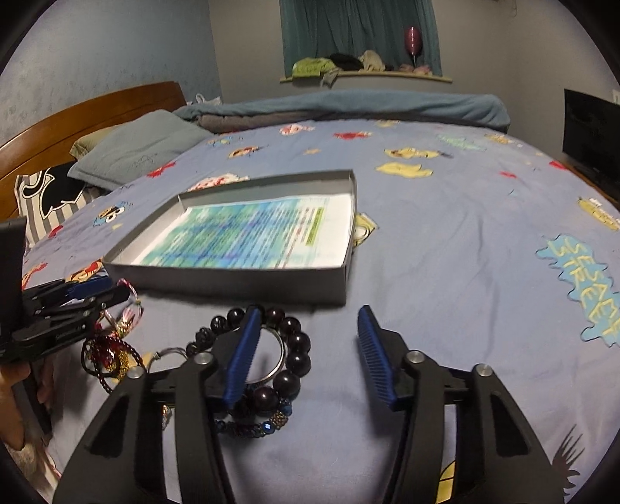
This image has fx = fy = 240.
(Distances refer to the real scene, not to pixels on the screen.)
Any idea how far point (350,376) is from point (279,100)? Roughly is fine.
=> 126cm
Say the depth of point (226,322). Roughly is fine.
=> 16cm
Quick one: depth of point (350,376)? Roughly is fine.
=> 12cm
distance camera point (271,444)
Roughly is fine.
=> 9cm
What's the distance to point (279,100) from the camera position? Roughly is fine.
=> 103cm
